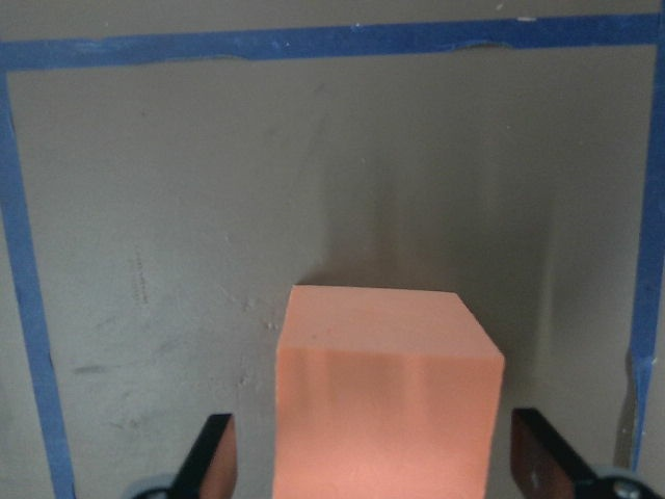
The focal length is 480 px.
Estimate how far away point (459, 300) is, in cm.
17.5
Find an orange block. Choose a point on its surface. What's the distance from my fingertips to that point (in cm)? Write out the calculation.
Where the fingertips would meet: at (370, 425), depth ≈ 16.0 cm
Orange block: at (389, 373), depth ≈ 12.6 cm
Forward = object depth - fingertip depth = 12.6 - 16.0 = -3.4 cm
Right of the fingertips ≈ 0.2 cm
Down from the fingertips ≈ -2.6 cm
Distance = √(forward² + right² + down²) = √((-3.4)² + 0.2² + (-2.6)²) = 4.3 cm
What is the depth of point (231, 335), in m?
0.190
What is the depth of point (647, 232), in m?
0.177
